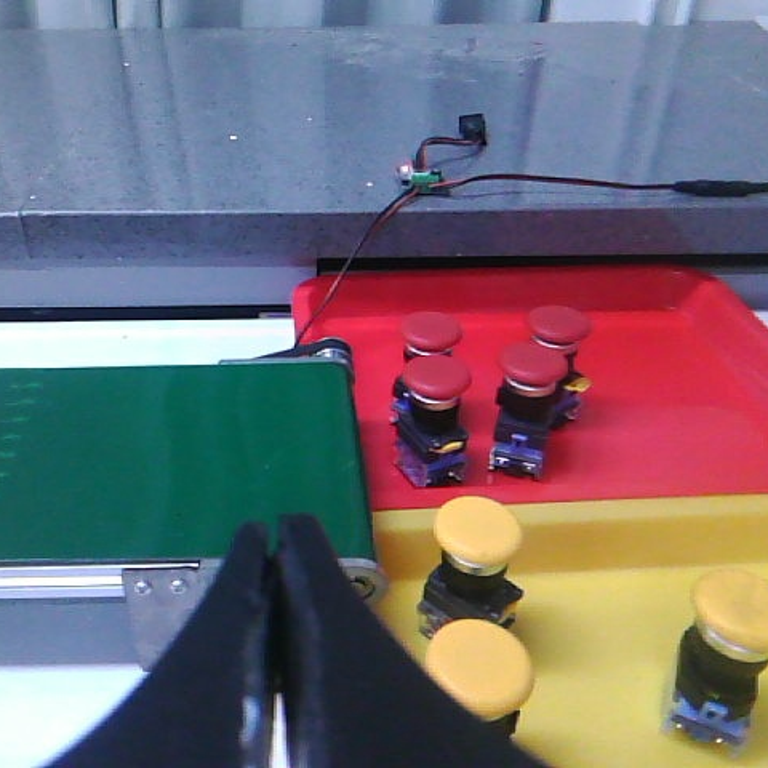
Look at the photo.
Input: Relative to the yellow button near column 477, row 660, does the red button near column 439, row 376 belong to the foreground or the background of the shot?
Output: the background
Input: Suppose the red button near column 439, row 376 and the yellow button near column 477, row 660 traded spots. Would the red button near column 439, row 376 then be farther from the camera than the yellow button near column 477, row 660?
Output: no
